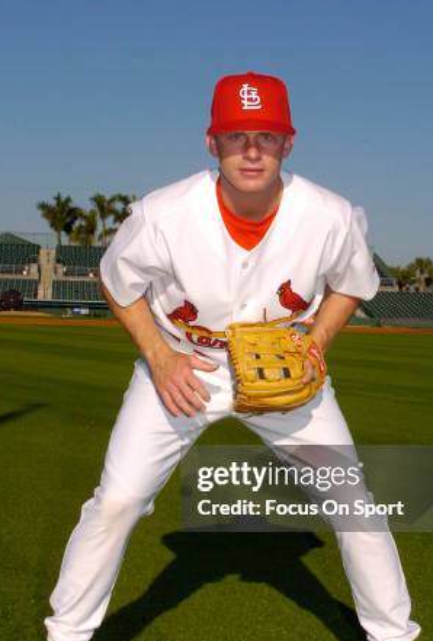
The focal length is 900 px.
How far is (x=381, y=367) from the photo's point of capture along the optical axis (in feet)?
62.4

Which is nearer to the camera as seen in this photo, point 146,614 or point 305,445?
point 305,445

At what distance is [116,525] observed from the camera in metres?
3.26

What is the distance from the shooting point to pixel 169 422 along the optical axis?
3345mm

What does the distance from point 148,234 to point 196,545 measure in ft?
8.63

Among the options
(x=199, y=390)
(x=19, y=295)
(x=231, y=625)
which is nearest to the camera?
(x=199, y=390)

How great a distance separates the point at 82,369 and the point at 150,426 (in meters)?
13.2

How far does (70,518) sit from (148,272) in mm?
3005

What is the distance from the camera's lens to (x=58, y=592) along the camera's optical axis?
3.27m

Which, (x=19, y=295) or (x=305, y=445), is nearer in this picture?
(x=305, y=445)

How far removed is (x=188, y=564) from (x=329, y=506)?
1.77m

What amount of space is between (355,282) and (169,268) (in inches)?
29.4

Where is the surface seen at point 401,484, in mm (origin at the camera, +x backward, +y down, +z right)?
(-6986, 1291, 1457)

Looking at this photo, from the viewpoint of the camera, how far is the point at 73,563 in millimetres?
3261

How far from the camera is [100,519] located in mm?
3246

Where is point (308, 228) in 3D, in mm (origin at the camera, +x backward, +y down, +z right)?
(-3341, -341, 344)

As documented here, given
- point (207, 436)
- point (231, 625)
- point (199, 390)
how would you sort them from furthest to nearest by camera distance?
point (207, 436), point (231, 625), point (199, 390)

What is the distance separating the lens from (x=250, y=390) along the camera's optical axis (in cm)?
319

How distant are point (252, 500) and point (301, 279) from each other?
360 cm

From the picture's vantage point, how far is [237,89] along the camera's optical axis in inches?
127

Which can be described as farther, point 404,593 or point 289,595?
point 289,595

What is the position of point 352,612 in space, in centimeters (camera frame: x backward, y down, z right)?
(-423, 139, 65)

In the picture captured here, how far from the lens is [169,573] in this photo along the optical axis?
479 centimetres
